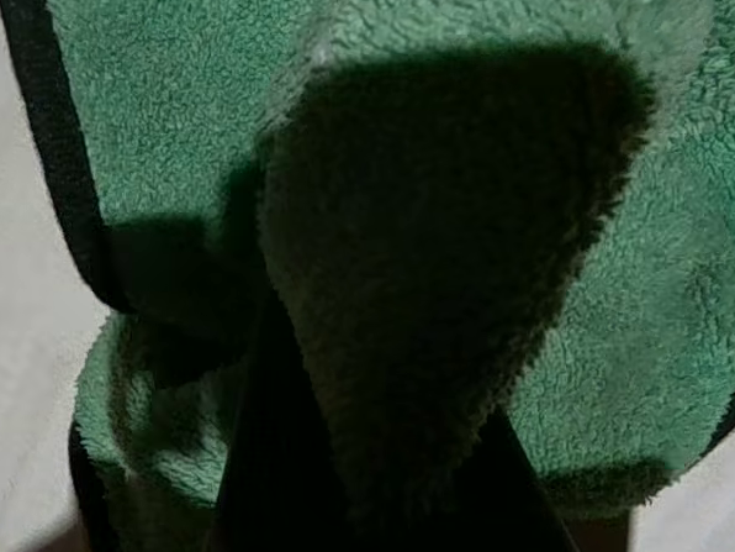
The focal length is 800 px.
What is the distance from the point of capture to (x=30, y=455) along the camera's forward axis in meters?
0.174

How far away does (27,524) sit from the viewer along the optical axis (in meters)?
0.175

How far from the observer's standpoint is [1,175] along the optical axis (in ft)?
0.562

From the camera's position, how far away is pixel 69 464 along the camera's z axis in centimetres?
17.5

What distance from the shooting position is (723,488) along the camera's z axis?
0.174 meters

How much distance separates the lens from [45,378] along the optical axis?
0.569ft

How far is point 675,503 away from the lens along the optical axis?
17.4 centimetres

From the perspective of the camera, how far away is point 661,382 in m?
0.134

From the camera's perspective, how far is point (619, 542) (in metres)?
0.175
